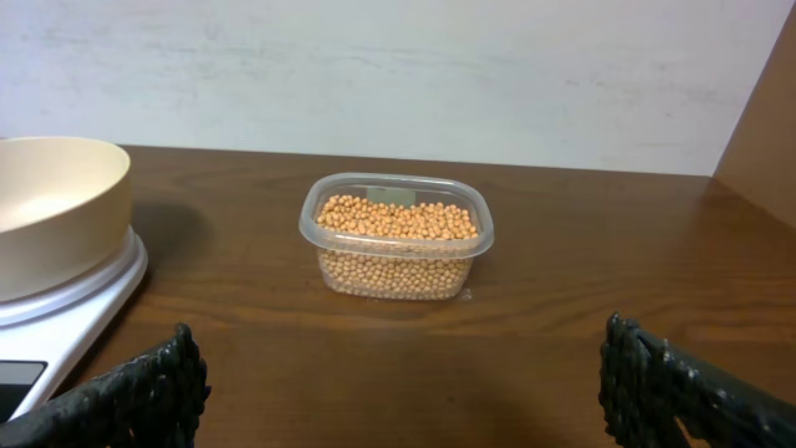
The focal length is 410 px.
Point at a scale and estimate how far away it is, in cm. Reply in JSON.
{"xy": [54, 321], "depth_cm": 27.6}
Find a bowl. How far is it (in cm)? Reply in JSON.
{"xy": [65, 181], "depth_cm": 34.7}
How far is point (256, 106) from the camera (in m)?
0.56
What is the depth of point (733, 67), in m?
0.57
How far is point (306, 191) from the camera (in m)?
0.51
